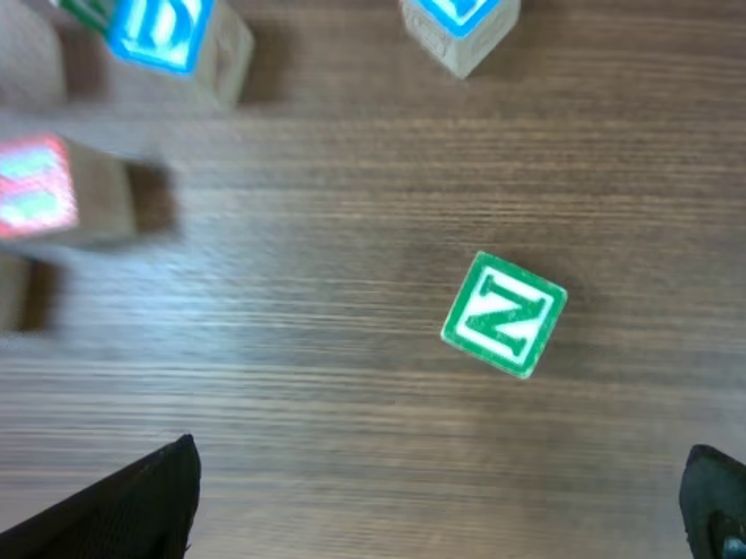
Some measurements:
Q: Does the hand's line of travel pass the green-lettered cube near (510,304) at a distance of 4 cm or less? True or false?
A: true
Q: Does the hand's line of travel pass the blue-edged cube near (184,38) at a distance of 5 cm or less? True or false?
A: false
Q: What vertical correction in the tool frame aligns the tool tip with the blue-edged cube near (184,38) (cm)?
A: The gripper should go 7.5 cm up.
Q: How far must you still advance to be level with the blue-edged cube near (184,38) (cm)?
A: 10.5 cm along the approach axis.
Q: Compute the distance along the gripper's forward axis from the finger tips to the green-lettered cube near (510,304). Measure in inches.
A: Around 2.5 in to go.
